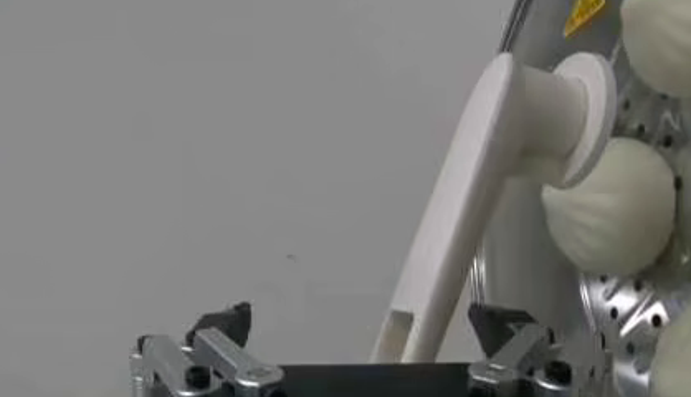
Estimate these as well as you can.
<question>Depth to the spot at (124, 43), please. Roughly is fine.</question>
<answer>The z-distance from the camera to the spot at (124, 43) is 46 cm.</answer>
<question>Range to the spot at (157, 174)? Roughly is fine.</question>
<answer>From the viewpoint of this photo, the spot at (157, 174) is 46 cm away.</answer>
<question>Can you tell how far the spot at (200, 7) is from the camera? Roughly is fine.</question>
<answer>The spot at (200, 7) sits 47 cm from the camera.</answer>
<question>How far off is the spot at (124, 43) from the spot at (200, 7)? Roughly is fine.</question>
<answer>A straight line from the spot at (200, 7) to the spot at (124, 43) would be 7 cm long.</answer>
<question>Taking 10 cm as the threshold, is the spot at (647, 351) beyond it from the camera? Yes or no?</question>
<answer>Yes</answer>
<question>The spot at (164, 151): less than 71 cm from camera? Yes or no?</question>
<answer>Yes</answer>
